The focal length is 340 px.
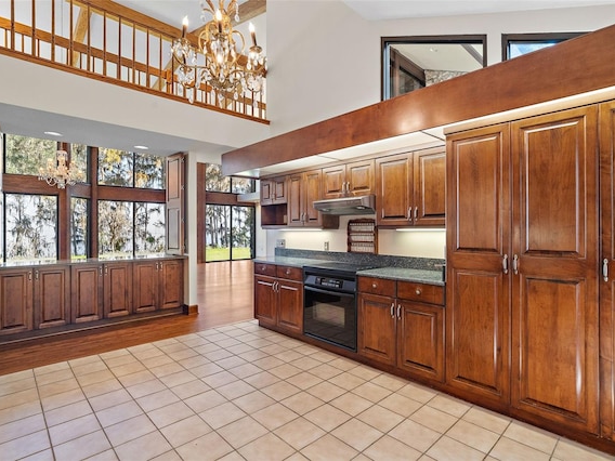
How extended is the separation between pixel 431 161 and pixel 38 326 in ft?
16.5

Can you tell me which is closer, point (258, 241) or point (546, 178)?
point (546, 178)

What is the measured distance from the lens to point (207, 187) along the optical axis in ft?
42.4

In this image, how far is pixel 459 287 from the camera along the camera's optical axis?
8.59 feet

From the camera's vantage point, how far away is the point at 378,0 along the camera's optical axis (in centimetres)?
361

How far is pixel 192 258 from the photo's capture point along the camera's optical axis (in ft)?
18.3

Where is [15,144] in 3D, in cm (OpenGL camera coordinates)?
(-731, 216, -846)

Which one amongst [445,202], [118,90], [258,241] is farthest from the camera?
[258,241]

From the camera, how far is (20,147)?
852 centimetres

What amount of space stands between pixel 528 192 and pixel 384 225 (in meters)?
1.42

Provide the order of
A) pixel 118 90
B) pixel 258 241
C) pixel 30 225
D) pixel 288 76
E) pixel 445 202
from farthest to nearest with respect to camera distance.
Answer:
pixel 258 241
pixel 30 225
pixel 288 76
pixel 118 90
pixel 445 202

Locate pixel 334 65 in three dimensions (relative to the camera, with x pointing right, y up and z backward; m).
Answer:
(0.37, 2.27, -4.62)

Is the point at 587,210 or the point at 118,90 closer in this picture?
the point at 587,210

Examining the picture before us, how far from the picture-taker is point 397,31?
12.9 ft

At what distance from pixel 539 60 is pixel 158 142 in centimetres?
456

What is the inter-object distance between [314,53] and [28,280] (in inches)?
191

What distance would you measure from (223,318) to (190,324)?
49cm

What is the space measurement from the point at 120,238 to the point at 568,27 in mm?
11057

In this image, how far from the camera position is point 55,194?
910 centimetres

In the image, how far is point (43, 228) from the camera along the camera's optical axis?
8.91 meters

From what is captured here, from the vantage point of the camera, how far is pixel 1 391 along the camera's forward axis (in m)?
2.83

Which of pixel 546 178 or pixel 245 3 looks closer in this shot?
pixel 546 178

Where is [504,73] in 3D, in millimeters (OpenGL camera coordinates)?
(1314, 1053, -2233)
